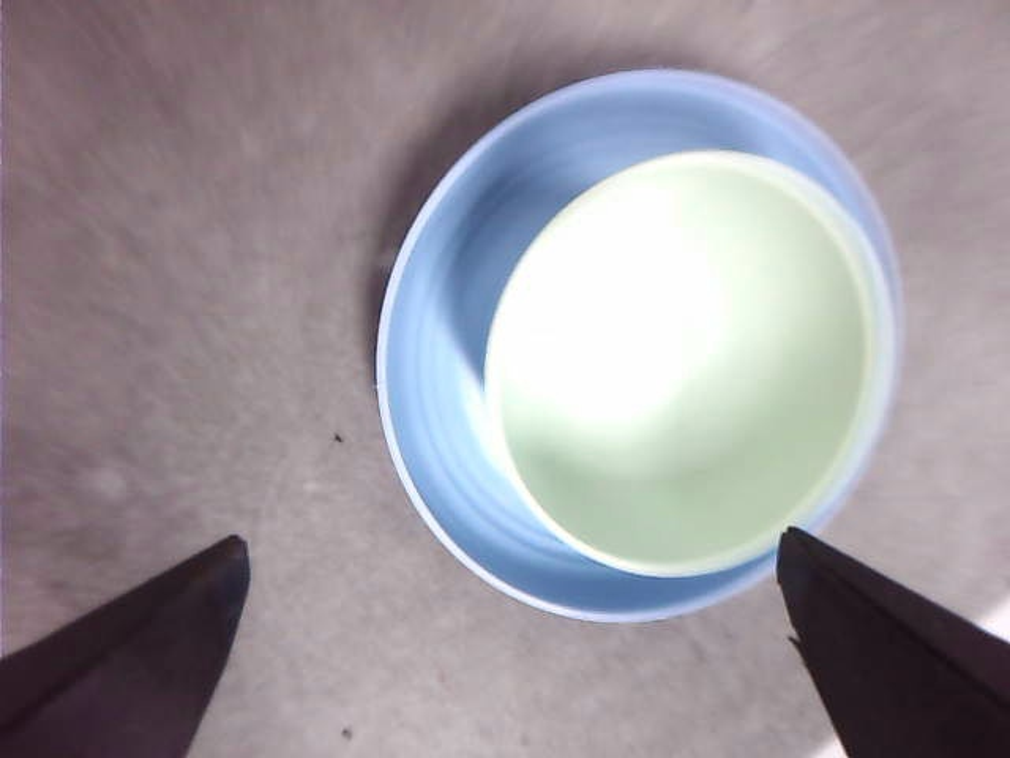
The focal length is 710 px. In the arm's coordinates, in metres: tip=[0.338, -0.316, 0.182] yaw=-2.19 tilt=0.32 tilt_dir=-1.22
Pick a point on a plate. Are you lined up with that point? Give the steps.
Plate: pixel (444, 363)
Spot straight below the gripper: (447, 421)
Error right in the image: about -0.001 m
Error up in the image: about 0.022 m
Image right, in the arm's axes = (cos(yaw), sin(yaw)) = (cos(-2.19), sin(-2.19)) = (-0.580, -0.814)
Image up, in the arm's axes = (-sin(yaw), cos(yaw)) = (0.814, -0.580)
Move = error right * image right + error up * image up = -0.001 * (-0.580, -0.814) + 0.022 * (0.814, -0.580) = (0.018, -0.012) m
Target = tip + move = (0.338, -0.316) + (0.018, -0.012) = (0.356, -0.328) m
Length of the move = sqrt(0.018^2 + (-0.012)^2) = 0.022 m
Lined up (within 0.02 m)? 0.022 >= 0.02, so no
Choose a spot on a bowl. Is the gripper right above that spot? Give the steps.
Bowl: pixel (687, 356)
Spot straight below the gripper: (447, 421)
Error right in the image: about 0.098 m
Error up in the image: about 0.022 m
Image right, in the arm's axes = (cos(yaw), sin(yaw)) = (cos(-2.19), sin(-2.19)) = (-0.580, -0.814)
Image up, in the arm's axes = (-sin(yaw), cos(yaw)) = (0.814, -0.580)
Move = error right * image right + error up * image up = 0.098 * (-0.580, -0.814) + 0.022 * (0.814, -0.580) = (-0.039, -0.093) m
Target = tip + move = (0.338, -0.316) + (-0.039, -0.093) = (0.299, -0.409) m
Length of the move = sqrt((-0.039)^2 + (-0.093)^2) = 0.101 m
Lined up (within 0.02 m)? 0.101 >= 0.02, so no
